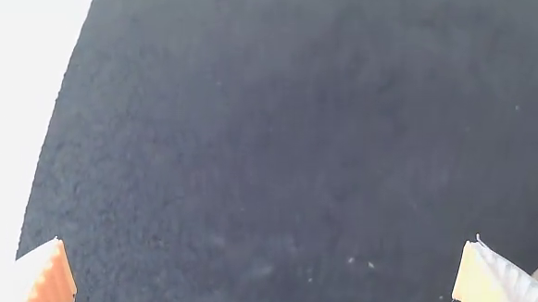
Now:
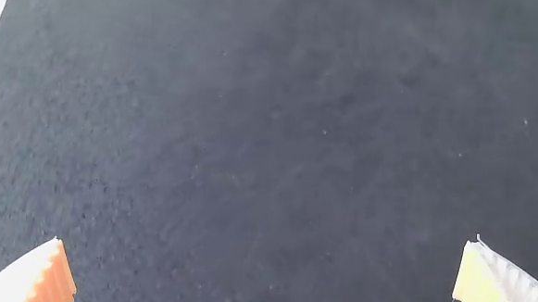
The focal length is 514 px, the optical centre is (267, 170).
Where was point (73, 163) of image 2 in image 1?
[168, 124]
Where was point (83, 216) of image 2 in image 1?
[178, 161]
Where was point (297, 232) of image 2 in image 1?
[349, 174]
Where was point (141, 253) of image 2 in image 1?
[228, 187]
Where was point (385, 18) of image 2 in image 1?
[409, 34]
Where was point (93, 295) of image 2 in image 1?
[186, 218]
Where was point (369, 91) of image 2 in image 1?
[398, 83]
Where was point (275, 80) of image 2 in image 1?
[328, 73]
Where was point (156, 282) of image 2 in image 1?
[240, 207]
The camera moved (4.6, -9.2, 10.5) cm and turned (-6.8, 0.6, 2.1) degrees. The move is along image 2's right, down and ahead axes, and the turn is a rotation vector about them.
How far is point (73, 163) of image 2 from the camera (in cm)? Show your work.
Same point in image 1: (168, 124)
Lens distortion: too large to triangulate
Estimated depth ≈ 36.6 cm
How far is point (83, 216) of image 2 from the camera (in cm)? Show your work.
Same point in image 1: (178, 161)
Lens distortion: too large to triangulate
Estimated depth ≈ 34.4 cm
